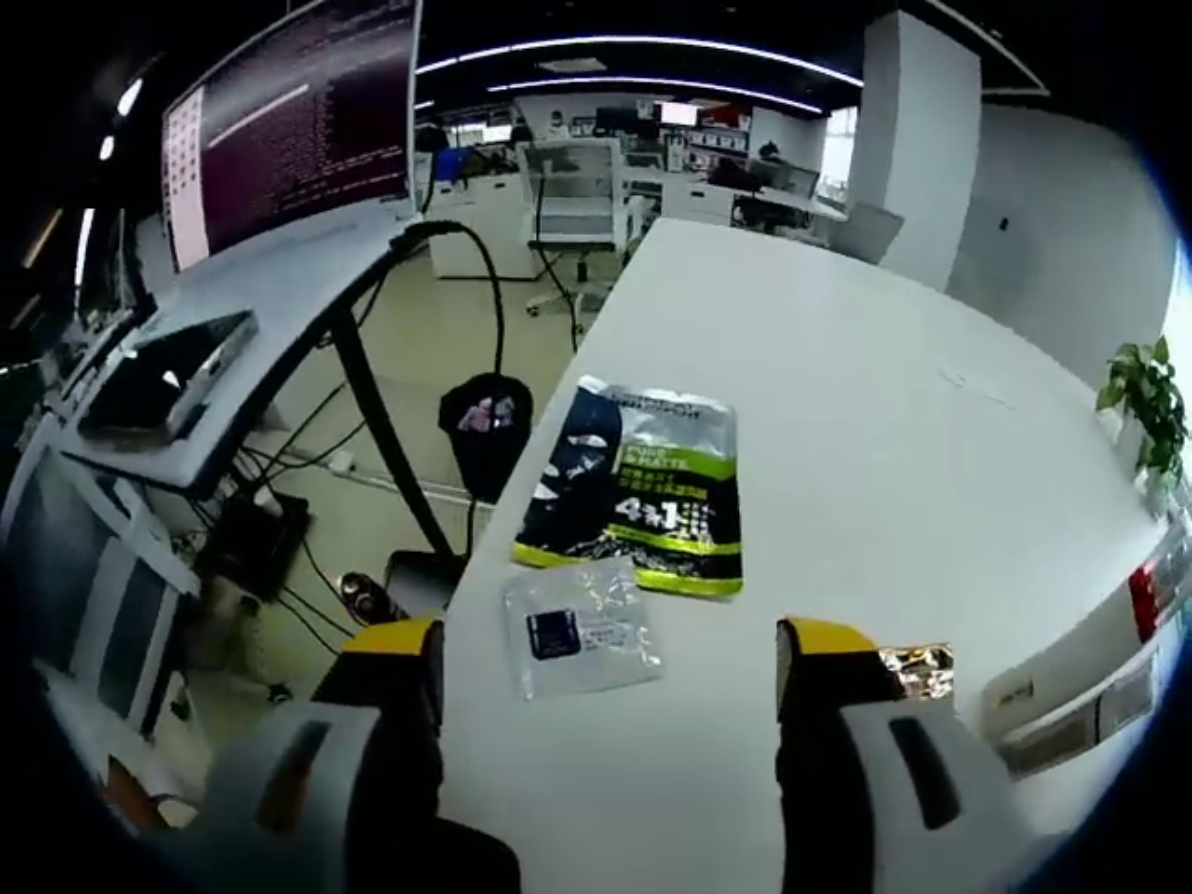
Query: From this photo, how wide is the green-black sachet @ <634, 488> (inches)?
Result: About 4.5 in, judging by the image.
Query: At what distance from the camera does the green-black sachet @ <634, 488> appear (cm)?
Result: Around 22.7 cm.
